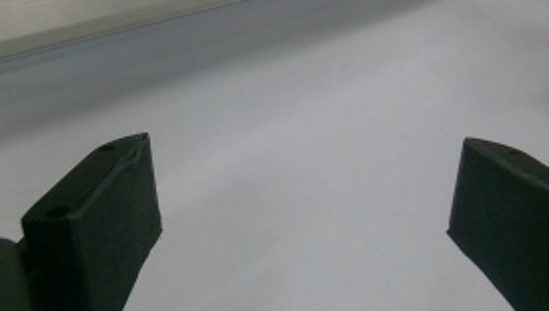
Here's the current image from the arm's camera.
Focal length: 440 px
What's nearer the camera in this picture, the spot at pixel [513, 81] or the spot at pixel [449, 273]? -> the spot at pixel [449, 273]
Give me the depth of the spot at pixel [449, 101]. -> about 29 centimeters
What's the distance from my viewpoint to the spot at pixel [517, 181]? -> about 9 centimeters
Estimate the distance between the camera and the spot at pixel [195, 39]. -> about 26 centimeters
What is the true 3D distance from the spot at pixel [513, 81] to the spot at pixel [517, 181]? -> about 28 centimeters
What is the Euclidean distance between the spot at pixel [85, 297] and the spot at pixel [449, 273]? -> about 19 centimeters
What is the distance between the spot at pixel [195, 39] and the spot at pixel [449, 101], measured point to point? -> about 17 centimeters
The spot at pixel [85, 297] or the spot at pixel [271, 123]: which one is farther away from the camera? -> the spot at pixel [271, 123]
